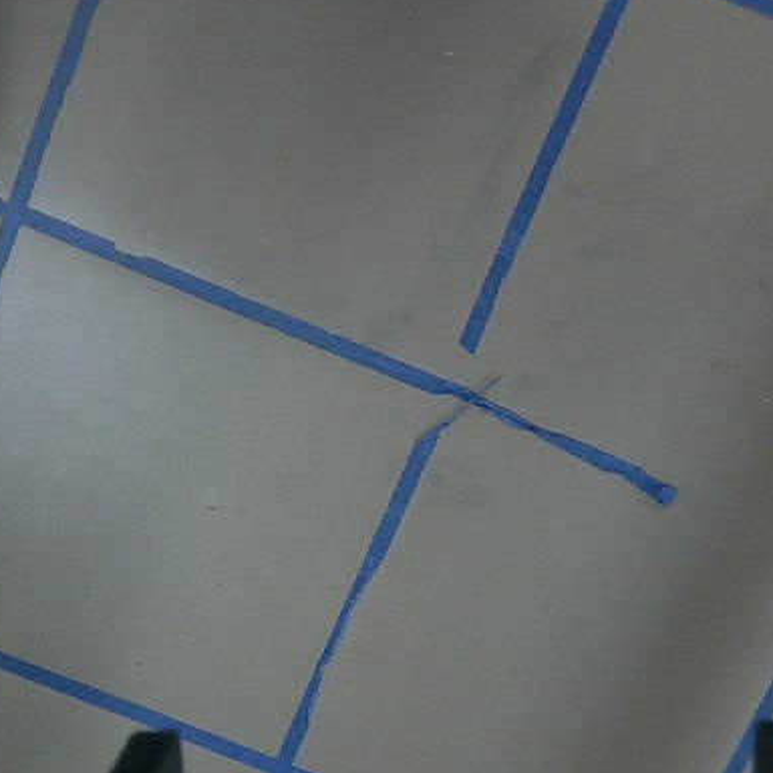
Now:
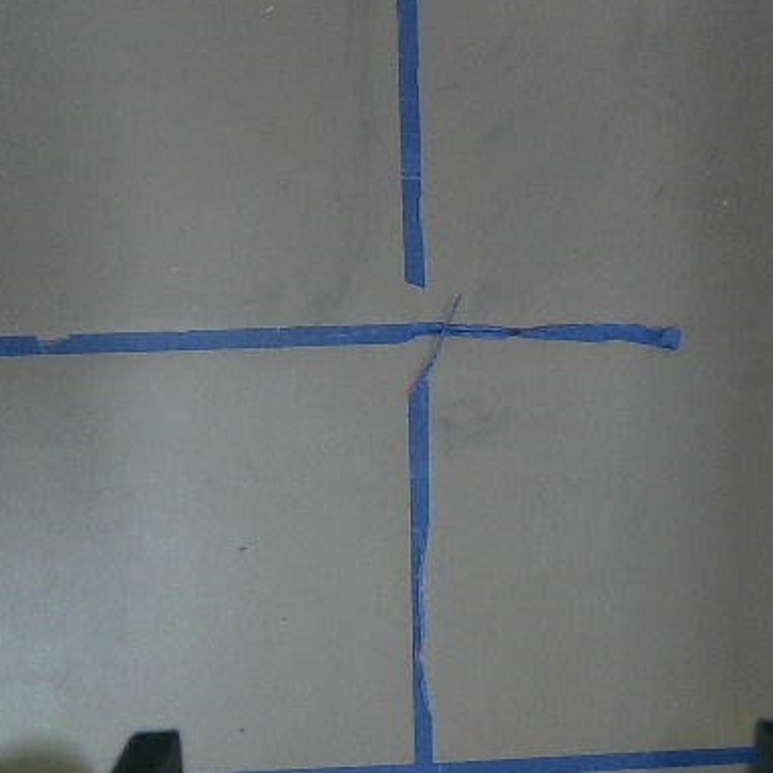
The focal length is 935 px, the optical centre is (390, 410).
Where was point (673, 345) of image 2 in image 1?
[664, 501]
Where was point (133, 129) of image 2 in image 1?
[282, 103]
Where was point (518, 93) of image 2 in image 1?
[631, 224]
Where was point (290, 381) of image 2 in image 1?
[319, 383]
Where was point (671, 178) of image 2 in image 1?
[729, 357]
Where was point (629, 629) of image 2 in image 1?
[514, 726]
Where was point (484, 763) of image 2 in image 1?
out of view
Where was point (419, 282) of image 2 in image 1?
[470, 349]
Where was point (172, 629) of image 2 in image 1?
[118, 549]
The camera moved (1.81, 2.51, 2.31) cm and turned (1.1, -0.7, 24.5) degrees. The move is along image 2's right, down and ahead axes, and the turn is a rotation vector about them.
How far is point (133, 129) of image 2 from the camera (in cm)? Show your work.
In image 1: (282, 103)
Lens distortion: small
With the camera's turn undone = (282, 103) rotated by (-1.1, 0.7, -24.5) degrees = (181, 192)
Shift in y = 192 − 129 = 63 px
Pixels from centre = 192 − 410 = -218 px
Depth = (focal length × move down − pixels from centre × move ahead) / shift = (935 × 2.51 − (-218) × 2.31) / 63 = (2346.85 − (-503.58)) / 63 = 2850.43 / 63 = 45.2 cm
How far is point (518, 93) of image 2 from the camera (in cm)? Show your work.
In image 1: (631, 224)
Lens distortion: small
With the camera's turn undone = (631, 224) rotated by (-1.1, 0.7, -24.5) degrees = (547, 156)
Shift in y = 156 − 93 = 63 px
Pixels from centre = 156 − 410 = -254 px
Depth = (focal length × move down − pixels from centre × move ahead) / shift = (935 × 2.51 − (-254) × 2.31) / 63 = (2346.85 − (-586.74)) / 63 = 2933.59 / 63 = 46.6 cm
